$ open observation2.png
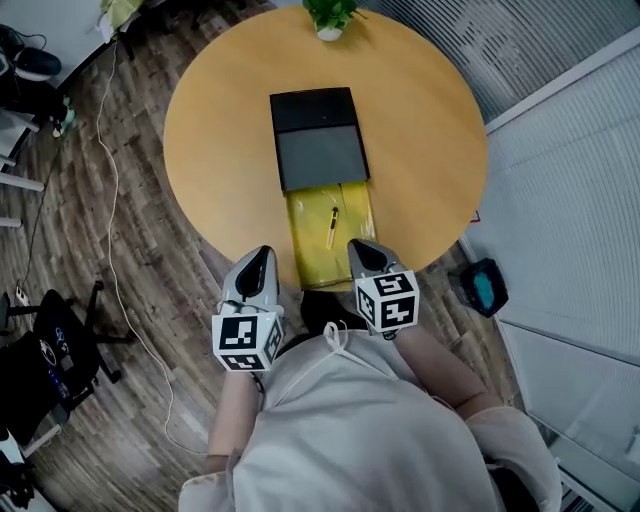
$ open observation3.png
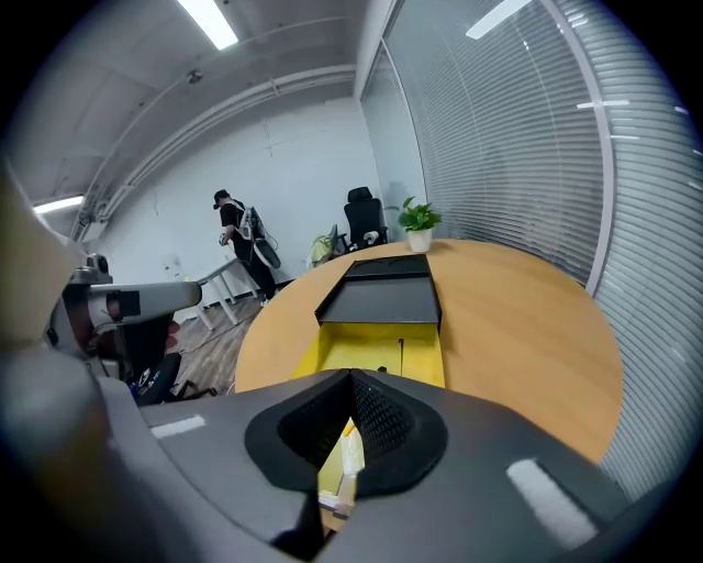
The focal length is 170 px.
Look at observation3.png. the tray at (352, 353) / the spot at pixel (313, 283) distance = 0.4 meters.
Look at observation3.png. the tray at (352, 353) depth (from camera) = 0.3 meters.
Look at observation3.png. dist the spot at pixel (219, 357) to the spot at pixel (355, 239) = 2.2 meters.
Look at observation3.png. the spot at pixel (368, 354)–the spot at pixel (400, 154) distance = 1.6 meters.
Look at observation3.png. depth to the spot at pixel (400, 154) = 1.2 meters.
